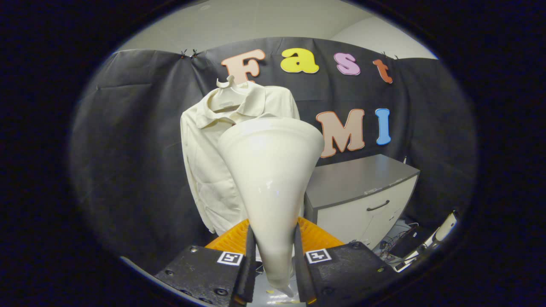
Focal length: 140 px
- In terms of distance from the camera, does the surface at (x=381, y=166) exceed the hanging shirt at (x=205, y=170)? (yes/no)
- Yes
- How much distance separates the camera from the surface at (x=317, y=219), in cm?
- The surface at (x=317, y=219) sits about 38.0 centimetres away.
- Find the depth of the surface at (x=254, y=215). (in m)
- 0.105 metres.
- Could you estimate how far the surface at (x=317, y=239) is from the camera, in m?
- About 0.086 metres from the camera.
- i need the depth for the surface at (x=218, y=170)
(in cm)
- Depth: 40.6 centimetres.
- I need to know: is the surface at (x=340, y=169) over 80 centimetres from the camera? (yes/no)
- No
